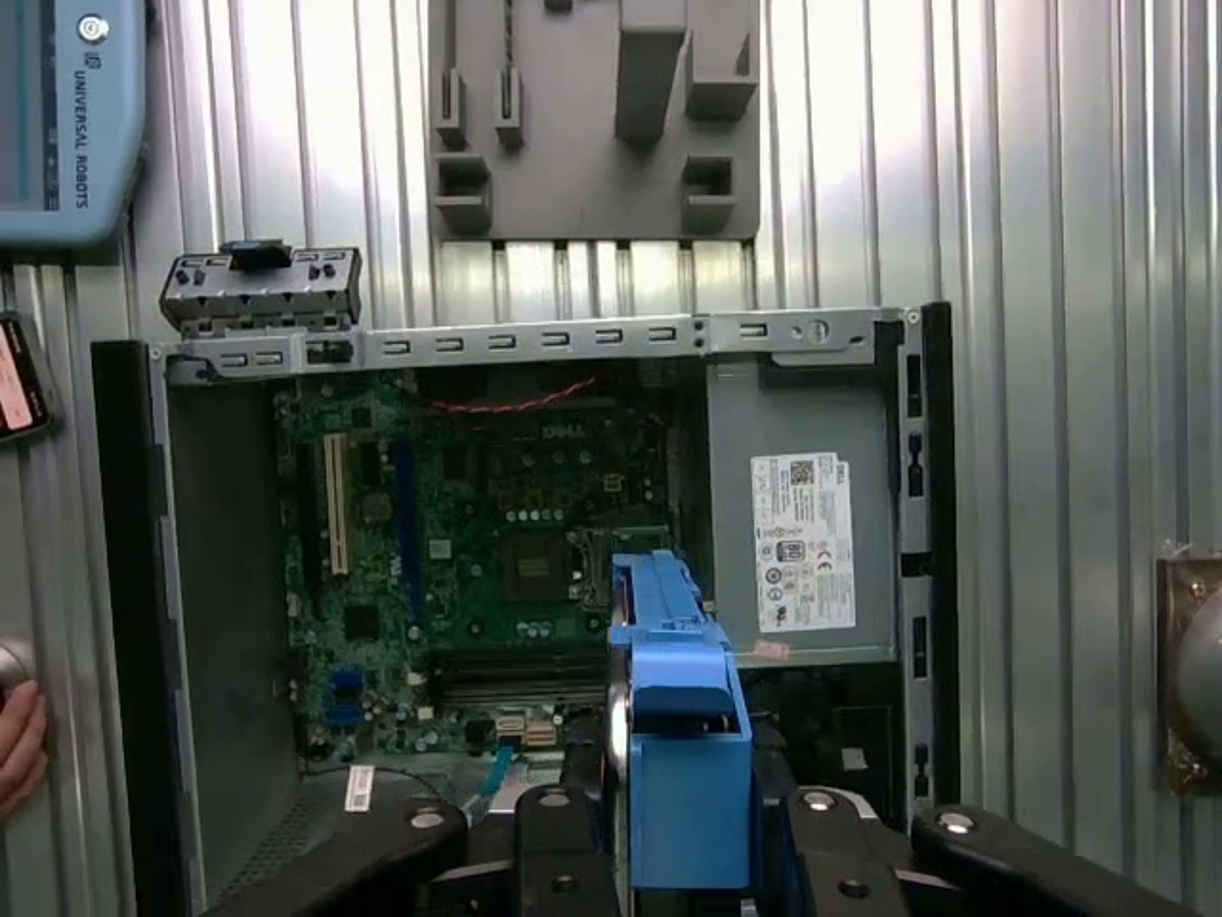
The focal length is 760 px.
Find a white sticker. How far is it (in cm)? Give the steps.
Pixel: (799, 491)
Opposite edges: (799, 455), (808, 629)
Size in pixels = sqrt((808 - 799)**2 + (629 - 455)**2) = 174 px
Actual size ~ 7.6 cm
Distance from the camera = focal length * actual size / size in pixels = 760 * 7.6 / 174 = 33.2 cm
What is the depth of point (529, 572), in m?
0.470
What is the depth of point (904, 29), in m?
0.472
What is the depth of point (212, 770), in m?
0.355
